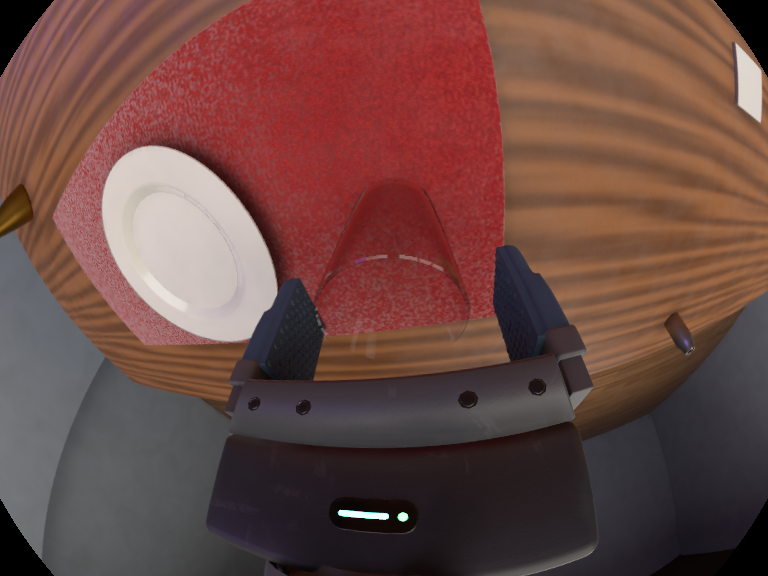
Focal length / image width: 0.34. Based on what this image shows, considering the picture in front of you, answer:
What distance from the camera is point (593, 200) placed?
0.181 metres

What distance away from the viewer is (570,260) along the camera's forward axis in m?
0.227

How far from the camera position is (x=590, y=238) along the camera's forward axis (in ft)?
0.680

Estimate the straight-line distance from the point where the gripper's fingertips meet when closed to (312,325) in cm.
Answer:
4.9

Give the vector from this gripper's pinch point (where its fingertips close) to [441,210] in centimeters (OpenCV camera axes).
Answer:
(3.7, -6.2, 6.6)

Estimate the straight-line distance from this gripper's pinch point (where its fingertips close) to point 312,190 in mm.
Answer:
116

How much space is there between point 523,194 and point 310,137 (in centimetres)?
17.3

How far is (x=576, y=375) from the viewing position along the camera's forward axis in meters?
0.058

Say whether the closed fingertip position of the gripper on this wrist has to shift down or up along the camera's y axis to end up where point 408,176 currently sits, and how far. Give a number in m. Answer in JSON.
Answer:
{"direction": "up", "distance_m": 0.083}

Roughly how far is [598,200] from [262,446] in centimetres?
29.1

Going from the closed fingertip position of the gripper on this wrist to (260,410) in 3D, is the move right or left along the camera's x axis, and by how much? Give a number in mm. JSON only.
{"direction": "left", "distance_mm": 44}

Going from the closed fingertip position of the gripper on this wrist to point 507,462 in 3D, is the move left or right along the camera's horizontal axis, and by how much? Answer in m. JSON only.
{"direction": "right", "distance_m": 0.017}

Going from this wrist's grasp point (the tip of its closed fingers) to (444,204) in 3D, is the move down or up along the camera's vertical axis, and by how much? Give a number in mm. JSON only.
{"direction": "up", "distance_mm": 66}

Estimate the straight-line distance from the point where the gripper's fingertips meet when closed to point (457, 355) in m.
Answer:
0.244

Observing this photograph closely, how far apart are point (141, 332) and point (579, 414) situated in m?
4.306

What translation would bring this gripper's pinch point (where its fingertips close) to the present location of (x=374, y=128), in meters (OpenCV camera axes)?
(-0.015, -0.111, 0.027)

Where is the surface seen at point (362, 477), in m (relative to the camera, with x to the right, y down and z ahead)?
(-0.005, 0.041, 0.047)

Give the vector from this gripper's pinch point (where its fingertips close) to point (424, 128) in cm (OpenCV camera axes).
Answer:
(1.9, -11.0, 2.5)

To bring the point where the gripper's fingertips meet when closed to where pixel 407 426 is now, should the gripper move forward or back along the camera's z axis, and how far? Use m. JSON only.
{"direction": "back", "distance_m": 0.076}

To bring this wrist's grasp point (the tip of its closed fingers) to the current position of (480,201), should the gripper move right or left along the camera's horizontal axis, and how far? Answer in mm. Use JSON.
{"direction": "right", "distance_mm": 67}
